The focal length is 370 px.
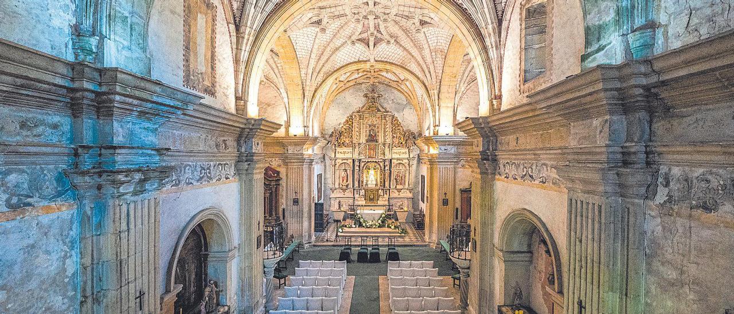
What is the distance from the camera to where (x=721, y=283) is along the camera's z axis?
3119mm

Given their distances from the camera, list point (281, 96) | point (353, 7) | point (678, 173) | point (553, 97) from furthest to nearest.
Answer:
1. point (281, 96)
2. point (353, 7)
3. point (553, 97)
4. point (678, 173)

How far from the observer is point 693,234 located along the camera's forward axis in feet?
11.0

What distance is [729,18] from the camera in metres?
2.99

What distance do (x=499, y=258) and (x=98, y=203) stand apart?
278 inches

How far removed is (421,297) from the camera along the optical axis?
9.39m

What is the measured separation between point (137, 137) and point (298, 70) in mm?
10879

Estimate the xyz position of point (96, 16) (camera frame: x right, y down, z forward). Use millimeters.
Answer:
(-2882, -1498, 3988)

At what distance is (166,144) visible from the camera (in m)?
5.61

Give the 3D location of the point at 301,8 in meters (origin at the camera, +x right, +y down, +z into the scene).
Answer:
(-1.60, -3.67, 9.23)

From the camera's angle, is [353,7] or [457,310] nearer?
[457,310]

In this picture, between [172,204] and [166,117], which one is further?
[172,204]

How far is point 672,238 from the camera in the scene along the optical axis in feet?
11.7

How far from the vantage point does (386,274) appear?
46.0 feet

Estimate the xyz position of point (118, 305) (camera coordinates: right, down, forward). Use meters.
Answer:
(-2.74, 1.63, 4.13)

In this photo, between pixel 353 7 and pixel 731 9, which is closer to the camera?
pixel 731 9

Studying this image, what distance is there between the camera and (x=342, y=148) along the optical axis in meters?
24.2

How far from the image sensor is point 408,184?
24.4 metres

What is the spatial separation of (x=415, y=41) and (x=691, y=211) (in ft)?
38.8

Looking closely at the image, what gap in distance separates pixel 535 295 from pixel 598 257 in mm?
3891

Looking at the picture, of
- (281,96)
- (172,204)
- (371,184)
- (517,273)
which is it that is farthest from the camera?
(371,184)

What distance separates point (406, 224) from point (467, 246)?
12.4 metres

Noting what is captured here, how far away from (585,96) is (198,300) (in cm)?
778
